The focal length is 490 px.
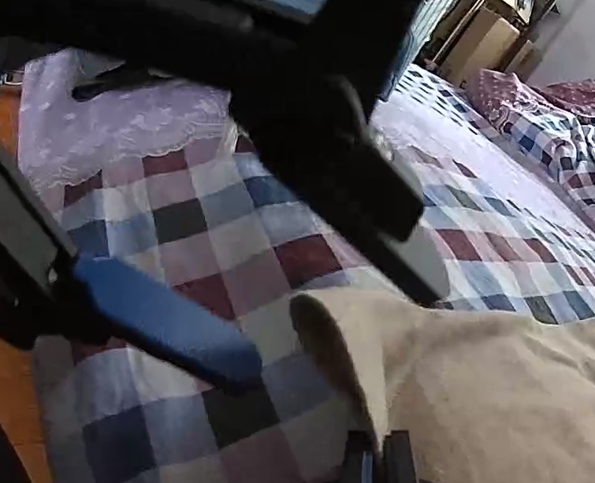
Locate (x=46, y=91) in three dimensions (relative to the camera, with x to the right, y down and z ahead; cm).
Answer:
(-19.8, -12.2, 33.3)

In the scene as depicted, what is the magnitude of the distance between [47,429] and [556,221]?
579 millimetres

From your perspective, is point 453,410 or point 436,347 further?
point 436,347

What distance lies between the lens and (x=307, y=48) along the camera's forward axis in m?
0.075

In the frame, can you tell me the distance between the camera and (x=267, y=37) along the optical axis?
0.250 feet

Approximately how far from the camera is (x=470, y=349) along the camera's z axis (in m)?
0.190

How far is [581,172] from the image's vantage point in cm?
70.1

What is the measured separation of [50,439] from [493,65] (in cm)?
161.3

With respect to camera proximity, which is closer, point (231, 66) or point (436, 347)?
point (231, 66)

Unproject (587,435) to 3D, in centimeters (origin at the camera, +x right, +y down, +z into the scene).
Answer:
(12.3, 8.0, 16.8)

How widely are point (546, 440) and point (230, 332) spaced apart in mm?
129

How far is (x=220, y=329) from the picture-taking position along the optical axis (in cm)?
12.8

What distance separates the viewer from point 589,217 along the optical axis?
0.642 metres

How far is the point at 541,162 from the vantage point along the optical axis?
738 mm

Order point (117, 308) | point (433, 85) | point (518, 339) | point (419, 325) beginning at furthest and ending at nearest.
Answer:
point (433, 85) → point (518, 339) → point (419, 325) → point (117, 308)

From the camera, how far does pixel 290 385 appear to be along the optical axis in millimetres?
172

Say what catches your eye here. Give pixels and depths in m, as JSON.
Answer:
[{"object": "checked bed sheet", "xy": [197, 244], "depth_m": 0.220}, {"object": "beige garment", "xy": [583, 443], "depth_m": 0.161}]

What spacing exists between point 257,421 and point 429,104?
632 mm
